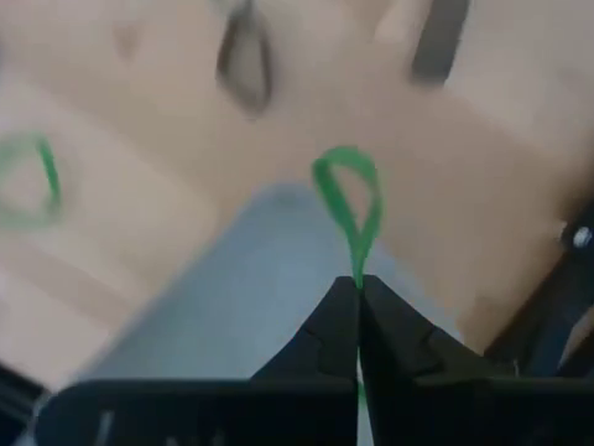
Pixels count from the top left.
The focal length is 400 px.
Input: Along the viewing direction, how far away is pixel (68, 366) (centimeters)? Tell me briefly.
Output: The depth of pixel (68, 366) is 29.9 centimeters.
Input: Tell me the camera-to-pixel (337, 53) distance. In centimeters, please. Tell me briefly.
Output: In this image, the depth of pixel (337, 53) is roughly 23.8 centimeters.
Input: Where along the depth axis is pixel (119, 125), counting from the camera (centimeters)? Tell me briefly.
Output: Pixel (119, 125) is at a depth of 25.3 centimeters.
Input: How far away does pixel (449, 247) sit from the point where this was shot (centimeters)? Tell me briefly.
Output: The depth of pixel (449, 247) is 26.6 centimeters.
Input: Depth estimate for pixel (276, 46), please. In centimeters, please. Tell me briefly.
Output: Along the camera's viewing axis, pixel (276, 46) is 23.7 centimeters out.
